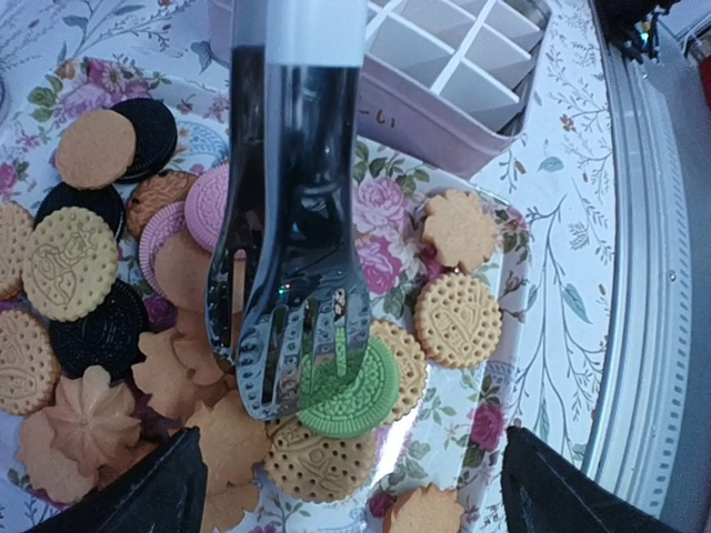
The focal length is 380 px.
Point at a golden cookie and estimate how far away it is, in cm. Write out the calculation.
Position in the image: (458, 315)
Edges: (458, 274), (458, 368)
Size in the image = 368 - 274 = 94 px
Actual size ≈ 4.5 cm
Distance = focal length · actual size / size in the image = 380 · 4.5 / 94 = 18.2 cm
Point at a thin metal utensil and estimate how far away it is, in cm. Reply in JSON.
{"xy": [314, 293], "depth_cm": 8.7}
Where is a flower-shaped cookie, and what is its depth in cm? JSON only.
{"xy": [94, 426], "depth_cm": 10.9}
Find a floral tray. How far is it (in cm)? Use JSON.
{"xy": [448, 443], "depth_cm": 17.0}
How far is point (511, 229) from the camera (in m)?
0.202
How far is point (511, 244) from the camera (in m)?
0.202
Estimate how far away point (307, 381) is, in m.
0.112
